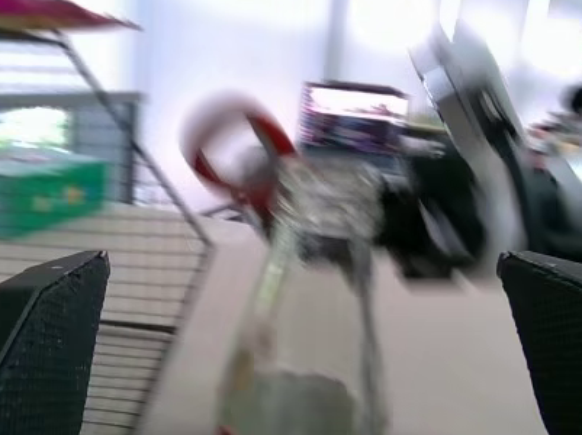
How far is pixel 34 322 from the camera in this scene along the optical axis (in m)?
0.07

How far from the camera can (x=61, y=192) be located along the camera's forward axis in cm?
64.3

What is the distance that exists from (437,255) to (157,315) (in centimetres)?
23.2

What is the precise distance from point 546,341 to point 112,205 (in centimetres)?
67.7

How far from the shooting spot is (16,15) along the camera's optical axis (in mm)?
255

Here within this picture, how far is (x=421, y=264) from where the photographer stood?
26.0 cm

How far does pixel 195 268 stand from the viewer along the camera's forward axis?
0.50 metres

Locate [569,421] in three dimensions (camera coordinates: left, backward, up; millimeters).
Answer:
(-36, -77, -27)

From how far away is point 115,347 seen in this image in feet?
1.20

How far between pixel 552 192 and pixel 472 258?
4.5 centimetres

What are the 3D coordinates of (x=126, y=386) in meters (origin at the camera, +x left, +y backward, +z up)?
(0.095, -0.324, -0.098)

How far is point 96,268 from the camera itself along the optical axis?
94mm

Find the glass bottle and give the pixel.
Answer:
(299, 386)

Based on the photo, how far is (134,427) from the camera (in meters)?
0.29
